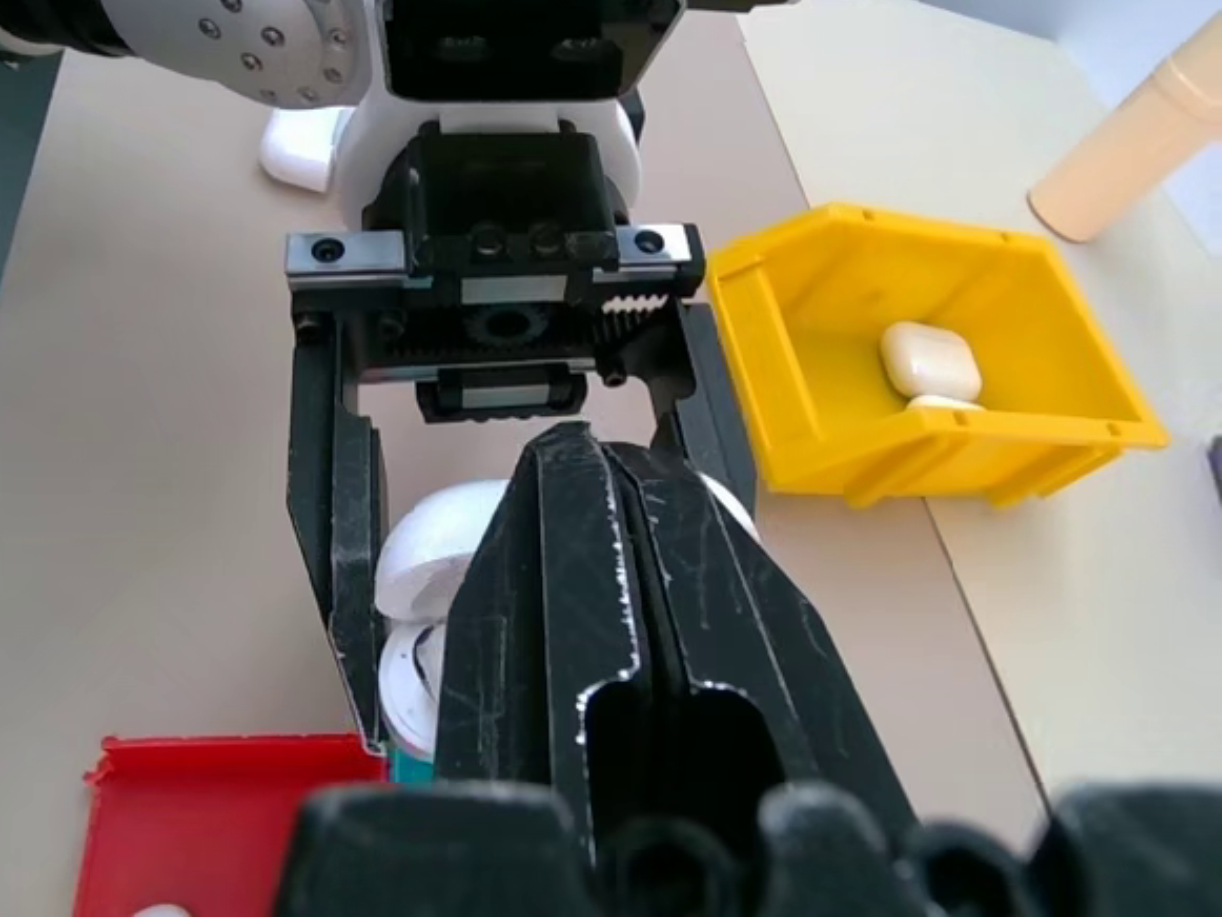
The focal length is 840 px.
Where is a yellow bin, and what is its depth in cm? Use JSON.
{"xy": [808, 291], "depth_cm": 39.0}
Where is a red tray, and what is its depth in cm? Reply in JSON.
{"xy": [192, 812], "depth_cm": 22.2}
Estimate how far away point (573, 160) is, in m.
0.151
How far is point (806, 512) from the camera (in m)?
0.354
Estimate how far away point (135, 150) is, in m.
0.344
